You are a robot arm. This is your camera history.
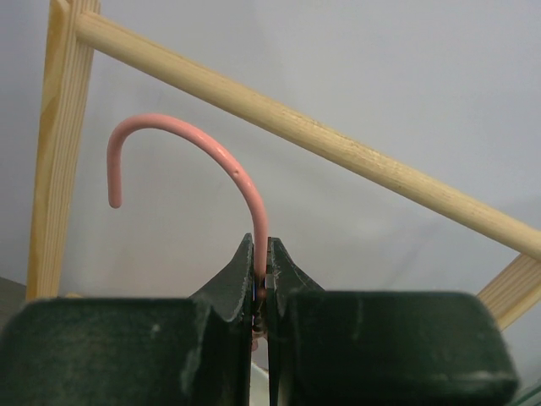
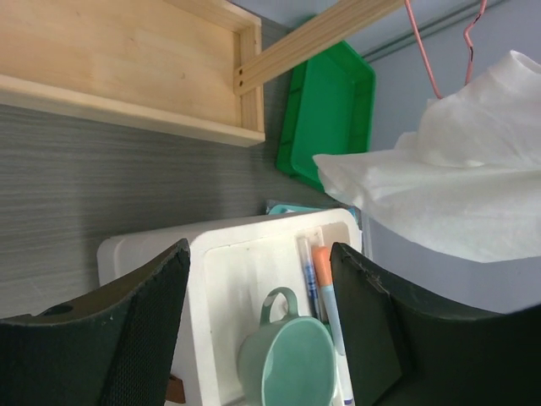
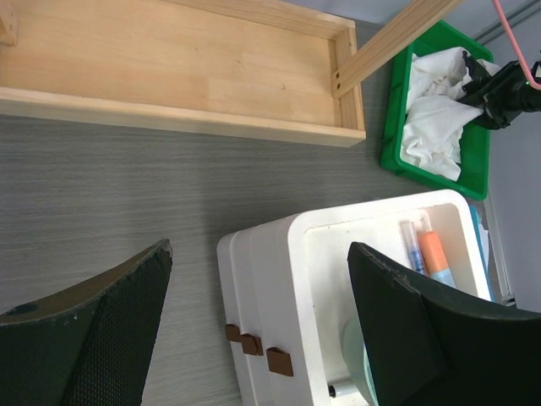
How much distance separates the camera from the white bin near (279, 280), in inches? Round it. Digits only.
12
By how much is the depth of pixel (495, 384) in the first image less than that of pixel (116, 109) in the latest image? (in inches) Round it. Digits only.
16
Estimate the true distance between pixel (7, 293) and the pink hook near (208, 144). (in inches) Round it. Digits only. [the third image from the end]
29
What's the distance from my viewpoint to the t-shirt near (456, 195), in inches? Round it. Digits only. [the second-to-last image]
14
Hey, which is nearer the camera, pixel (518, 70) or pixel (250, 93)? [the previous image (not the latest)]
pixel (518, 70)
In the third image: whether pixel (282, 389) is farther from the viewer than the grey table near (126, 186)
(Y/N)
N.
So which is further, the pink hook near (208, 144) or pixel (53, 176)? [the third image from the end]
pixel (53, 176)
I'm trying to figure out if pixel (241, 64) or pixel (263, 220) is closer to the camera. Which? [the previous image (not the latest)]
pixel (263, 220)
